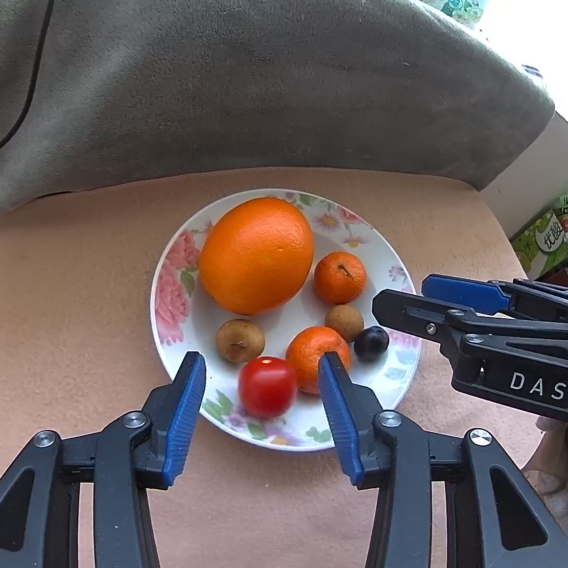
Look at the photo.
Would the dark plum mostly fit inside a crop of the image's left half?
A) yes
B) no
B)
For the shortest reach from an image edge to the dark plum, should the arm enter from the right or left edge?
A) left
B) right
B)
